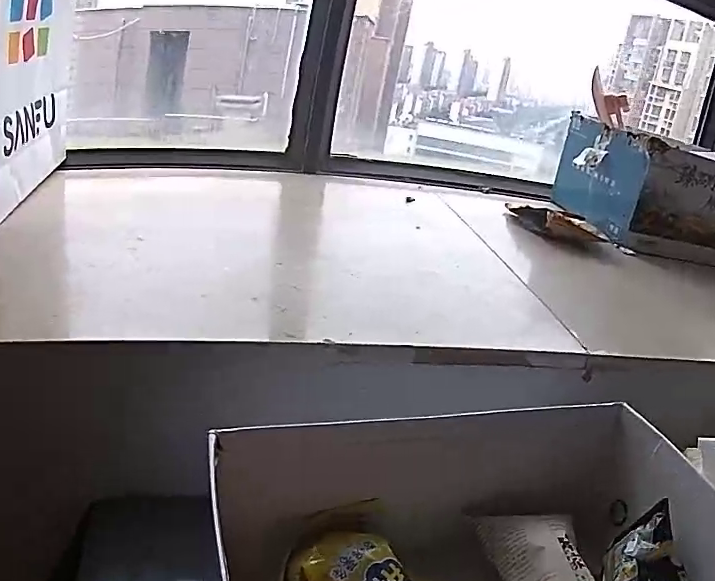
The estimated depth of the white box near (434, 475) from the camera is 378 mm.
Between pixel (293, 387) and pixel (256, 506), the more distant from the lens is pixel (293, 387).
Relative to the camera, pixel (408, 150) sits at a depth of 978 mm.
Looking through the camera, pixel (133, 425) is about 412 mm away.
The Euclidean distance from pixel (293, 387) to the white box near (434, 475) measures 116 mm.
Seen from the camera, pixel (122, 338) lies at a depth of 394 mm.
Of pixel (141, 281) and pixel (655, 310), the camera is closer to pixel (141, 281).
